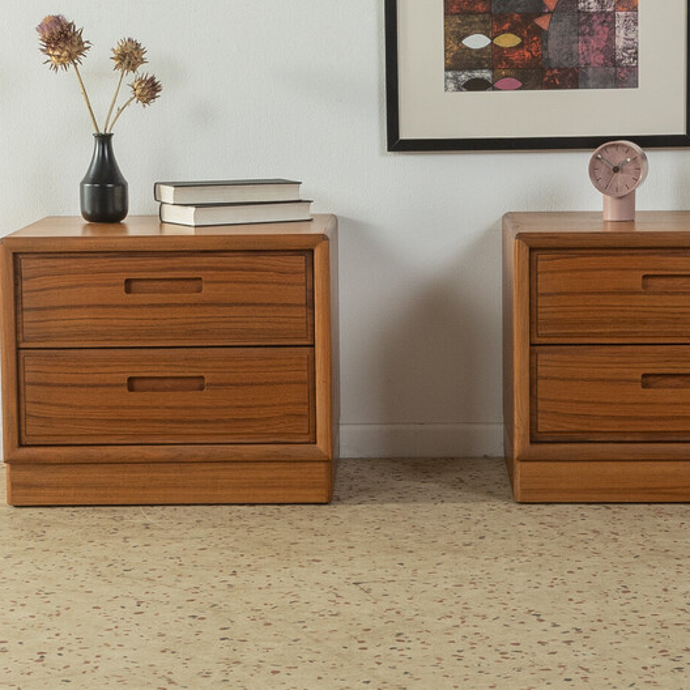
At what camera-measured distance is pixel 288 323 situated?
2.81m

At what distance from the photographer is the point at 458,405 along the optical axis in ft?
10.8

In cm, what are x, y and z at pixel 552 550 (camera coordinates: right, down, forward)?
(40, 40, 252)

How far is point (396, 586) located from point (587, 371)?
729 mm

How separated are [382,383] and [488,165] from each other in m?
0.61

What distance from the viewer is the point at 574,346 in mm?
2793

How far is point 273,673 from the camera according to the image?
6.47ft

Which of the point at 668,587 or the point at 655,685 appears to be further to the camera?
the point at 668,587

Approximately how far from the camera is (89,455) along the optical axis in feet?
9.41

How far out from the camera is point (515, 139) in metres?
3.17

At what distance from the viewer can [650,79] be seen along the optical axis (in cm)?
312

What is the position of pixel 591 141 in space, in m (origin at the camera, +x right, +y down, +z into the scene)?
(0.60, -0.50, 3.16)

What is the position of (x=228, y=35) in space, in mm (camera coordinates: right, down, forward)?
(-285, -753, 3174)

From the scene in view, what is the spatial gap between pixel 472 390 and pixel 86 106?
1.18 metres

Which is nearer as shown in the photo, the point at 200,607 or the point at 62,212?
the point at 200,607

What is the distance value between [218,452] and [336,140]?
855 millimetres

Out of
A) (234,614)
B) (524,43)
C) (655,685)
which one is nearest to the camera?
(655,685)

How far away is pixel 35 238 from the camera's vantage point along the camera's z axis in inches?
110

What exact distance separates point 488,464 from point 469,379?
22cm

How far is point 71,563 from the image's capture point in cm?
252

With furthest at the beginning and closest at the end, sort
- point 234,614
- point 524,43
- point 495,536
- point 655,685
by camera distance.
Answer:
point 524,43
point 495,536
point 234,614
point 655,685

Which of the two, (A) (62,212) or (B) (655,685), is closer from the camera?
(B) (655,685)

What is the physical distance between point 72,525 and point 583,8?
1.69 m
